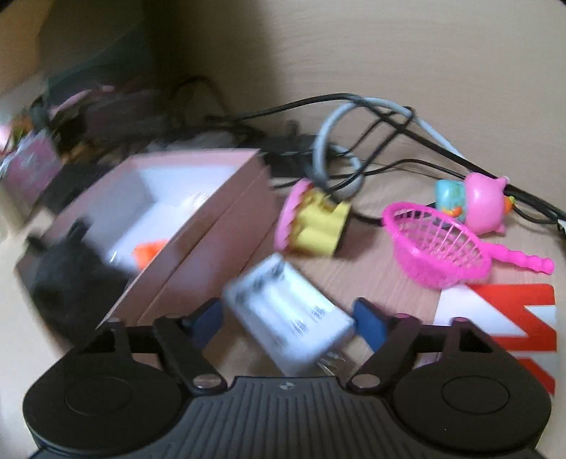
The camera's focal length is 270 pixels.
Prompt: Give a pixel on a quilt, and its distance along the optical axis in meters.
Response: No quilt in view, so I can't say.

Prompt: Let me check the distance from pixel (x=337, y=204) to pixel (x=485, y=340). Tell me briefly.
Response: The distance from pixel (x=337, y=204) to pixel (x=485, y=340) is 0.15 m.

Prompt: Determine the distance from pixel (x=228, y=207) to pixel (x=117, y=436). Answer in a sentence.
Response: The segment joining pixel (x=228, y=207) and pixel (x=117, y=436) has a length of 0.17 m.

Prompt: Give a pixel on any box, and its distance along the optical axis in meters.
Response: (x=197, y=227), 0.16 m

